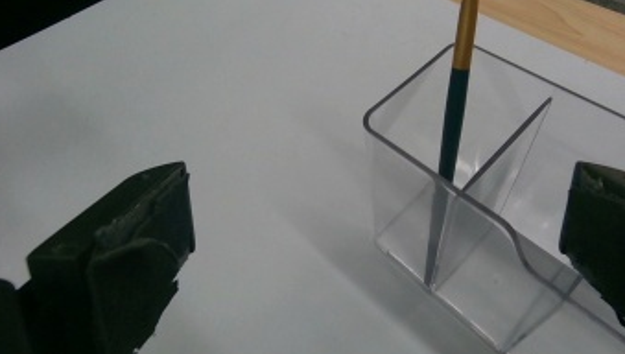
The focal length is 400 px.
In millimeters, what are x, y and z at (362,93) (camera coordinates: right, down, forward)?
(37, -61, 289)

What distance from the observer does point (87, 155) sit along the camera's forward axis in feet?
0.968

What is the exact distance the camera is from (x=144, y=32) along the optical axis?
37.0 centimetres

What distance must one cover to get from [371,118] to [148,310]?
0.097 meters

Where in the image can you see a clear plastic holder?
(511,216)

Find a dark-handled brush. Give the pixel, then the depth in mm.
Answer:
(454, 113), 160 mm

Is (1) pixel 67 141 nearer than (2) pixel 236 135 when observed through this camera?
No

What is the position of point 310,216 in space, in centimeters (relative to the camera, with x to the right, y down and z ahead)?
(-0.1, 2.3, 24.0)

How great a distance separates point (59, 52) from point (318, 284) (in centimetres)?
32.6

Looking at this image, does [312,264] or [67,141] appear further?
[67,141]

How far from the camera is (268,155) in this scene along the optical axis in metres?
0.270

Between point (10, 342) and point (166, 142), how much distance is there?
250mm

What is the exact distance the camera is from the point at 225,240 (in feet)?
0.789

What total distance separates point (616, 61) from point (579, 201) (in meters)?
0.299

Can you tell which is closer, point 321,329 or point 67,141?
point 321,329

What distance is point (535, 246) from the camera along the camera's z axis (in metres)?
0.205

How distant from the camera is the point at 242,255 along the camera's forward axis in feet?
0.765

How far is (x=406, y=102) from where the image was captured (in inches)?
6.21

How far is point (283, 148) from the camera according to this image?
272mm
